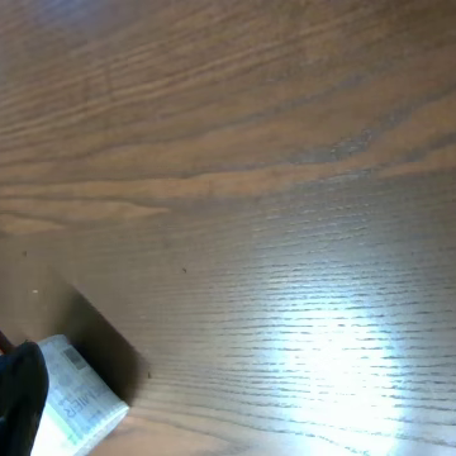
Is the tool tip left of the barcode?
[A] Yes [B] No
B
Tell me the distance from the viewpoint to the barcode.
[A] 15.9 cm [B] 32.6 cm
B
